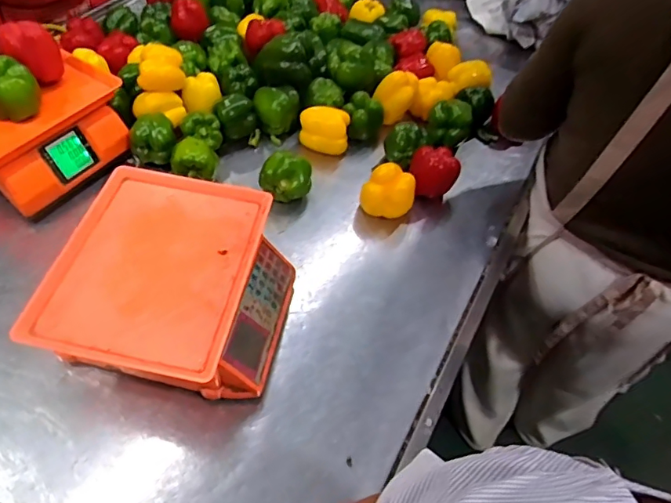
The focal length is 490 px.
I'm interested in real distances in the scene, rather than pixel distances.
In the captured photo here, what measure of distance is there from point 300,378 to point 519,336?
636 mm

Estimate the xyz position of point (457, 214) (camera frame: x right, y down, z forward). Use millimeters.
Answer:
(211, -64, 890)

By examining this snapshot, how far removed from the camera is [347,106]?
97.2cm

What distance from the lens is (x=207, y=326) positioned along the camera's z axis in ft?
1.857

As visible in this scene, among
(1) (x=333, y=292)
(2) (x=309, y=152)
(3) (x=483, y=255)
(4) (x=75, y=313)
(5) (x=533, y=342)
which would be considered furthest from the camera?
(5) (x=533, y=342)

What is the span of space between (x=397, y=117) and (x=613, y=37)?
428 mm

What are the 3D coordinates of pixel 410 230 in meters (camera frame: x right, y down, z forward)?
(0.125, -0.034, 0.861)

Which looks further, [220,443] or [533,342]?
[533,342]

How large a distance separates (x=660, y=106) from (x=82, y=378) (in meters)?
0.792

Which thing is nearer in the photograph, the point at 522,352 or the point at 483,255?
the point at 483,255

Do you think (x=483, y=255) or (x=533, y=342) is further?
(x=533, y=342)

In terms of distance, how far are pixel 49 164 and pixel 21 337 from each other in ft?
1.151

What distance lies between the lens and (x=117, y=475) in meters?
0.552

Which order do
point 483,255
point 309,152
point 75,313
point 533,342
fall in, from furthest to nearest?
1. point 533,342
2. point 309,152
3. point 483,255
4. point 75,313

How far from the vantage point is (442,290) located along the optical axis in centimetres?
79.2

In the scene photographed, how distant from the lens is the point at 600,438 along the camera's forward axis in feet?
5.065

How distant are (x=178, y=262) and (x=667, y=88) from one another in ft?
2.012

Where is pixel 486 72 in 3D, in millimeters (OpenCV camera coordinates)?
(304, -364, 1053)

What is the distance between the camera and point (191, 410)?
61.5 centimetres

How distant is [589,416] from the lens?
1.271 metres

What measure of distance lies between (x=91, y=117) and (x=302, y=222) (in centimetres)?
39.8

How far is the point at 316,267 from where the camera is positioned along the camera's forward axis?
0.780 meters

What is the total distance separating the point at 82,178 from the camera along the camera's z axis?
2.635 ft
